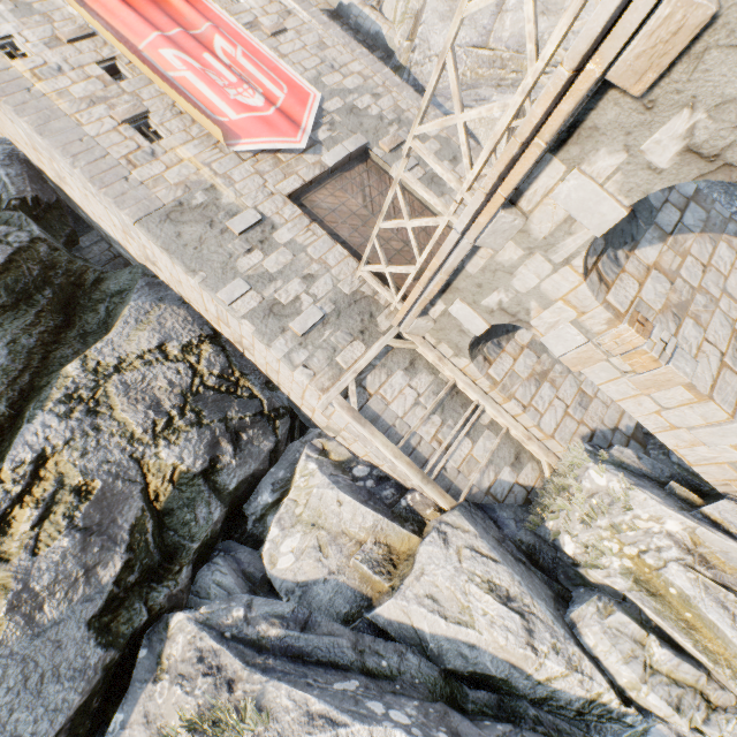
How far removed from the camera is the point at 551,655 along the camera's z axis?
16.2 feet

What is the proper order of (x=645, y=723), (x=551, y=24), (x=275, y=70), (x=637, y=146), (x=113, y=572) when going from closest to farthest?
1. (x=637, y=146)
2. (x=645, y=723)
3. (x=113, y=572)
4. (x=275, y=70)
5. (x=551, y=24)

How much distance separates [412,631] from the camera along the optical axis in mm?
5516

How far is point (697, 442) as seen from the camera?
5426mm

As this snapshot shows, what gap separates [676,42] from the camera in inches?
113

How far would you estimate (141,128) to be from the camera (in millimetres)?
8602

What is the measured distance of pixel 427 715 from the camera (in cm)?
451

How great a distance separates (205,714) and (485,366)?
698 centimetres

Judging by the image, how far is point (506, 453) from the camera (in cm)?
783

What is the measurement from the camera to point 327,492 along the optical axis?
23.5ft

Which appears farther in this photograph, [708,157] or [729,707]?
[729,707]

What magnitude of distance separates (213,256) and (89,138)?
12.5ft

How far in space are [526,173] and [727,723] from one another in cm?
714

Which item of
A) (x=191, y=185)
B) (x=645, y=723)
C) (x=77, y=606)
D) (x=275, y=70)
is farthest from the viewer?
(x=275, y=70)

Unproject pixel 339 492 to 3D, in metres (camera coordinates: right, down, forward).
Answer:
(-0.56, 2.38, 7.09)

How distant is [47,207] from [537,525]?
14.1 m

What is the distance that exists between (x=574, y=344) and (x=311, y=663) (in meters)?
5.98

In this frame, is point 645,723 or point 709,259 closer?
point 645,723

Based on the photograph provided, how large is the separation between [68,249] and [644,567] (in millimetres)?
14181

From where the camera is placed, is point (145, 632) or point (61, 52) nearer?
point (145, 632)

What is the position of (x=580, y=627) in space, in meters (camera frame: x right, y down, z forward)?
(3.06, 3.73, 5.31)

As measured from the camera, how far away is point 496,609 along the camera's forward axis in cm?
530

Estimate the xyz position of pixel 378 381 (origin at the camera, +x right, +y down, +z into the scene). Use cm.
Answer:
(20, 28, 768)
